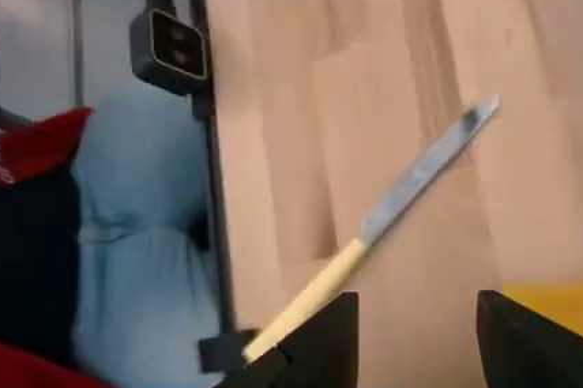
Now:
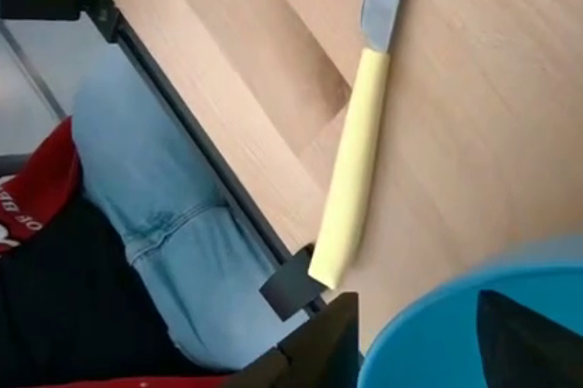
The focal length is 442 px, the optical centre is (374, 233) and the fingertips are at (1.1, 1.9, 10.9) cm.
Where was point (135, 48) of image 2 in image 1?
[209, 131]
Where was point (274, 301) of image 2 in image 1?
[205, 355]
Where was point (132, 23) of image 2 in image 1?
[219, 119]
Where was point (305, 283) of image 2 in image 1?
[235, 356]
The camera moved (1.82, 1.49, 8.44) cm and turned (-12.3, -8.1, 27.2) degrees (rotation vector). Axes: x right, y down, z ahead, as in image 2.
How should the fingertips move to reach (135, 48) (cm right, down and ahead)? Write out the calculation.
Same point in image 1: (209, 131)
Lens distortion: small
Without the rotation = (209, 131) rotated by (12.3, 8.1, -27.2) degrees = (218, 111)
Disparity in x = 218 - 135 = 83 px
Pixels from centre = 218 - 374 = -156 px
Depth = (focal length * move right - pixels from centre * move ahead) / disparity = (442 * 1.82 - (-156) * 8.44) / 83 = (804.44 - (-1316.64)) / 83 = 2121.08 / 83 = 25.6 cm
Right of the camera ≈ -14.0 cm
Down from the camera ≈ -10.8 cm
From the fingertips = (right, down, depth) - fingertips = (-14.0, -10.8, 25.6) - (1.1, 1.9, 10.9) = (-15.1, -12.7, 14.7) cm
Between the fingers? no
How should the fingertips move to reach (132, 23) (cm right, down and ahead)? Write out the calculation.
Same point in image 1: (219, 119)
Lens distortion: small
Without the rotation = (219, 119) rotated by (12.3, 8.1, -27.2) degrees = (220, 95)
Disparity in x = 220 - 132 = 88 px
Pixels from centre = 220 - 374 = -154 px
Depth = (focal length * move right - pixels from centre * move ahead) / disparity = (442 * 1.82 - (-154) * 8.44) / 88 = (804.44 - (-1299.76)) / 88 = 2104.2 / 88 = 23.9 cm
Right of the camera ≈ -13.2 cm
Down from the camera ≈ -11.5 cm
From the fingertips = (right, down, depth) - fingertips = (-13.2, -11.5, 23.9) - (1.1, 1.9, 10.9) = (-14.3, -13.4, 13.0) cm
Between the fingers? no
